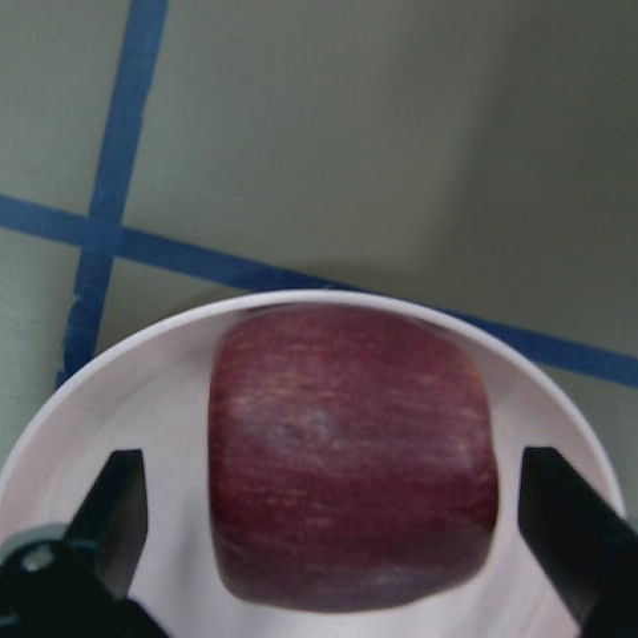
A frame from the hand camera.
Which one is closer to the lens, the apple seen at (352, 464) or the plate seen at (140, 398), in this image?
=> The apple is closer to the camera.
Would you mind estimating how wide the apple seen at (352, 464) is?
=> 6 cm wide.
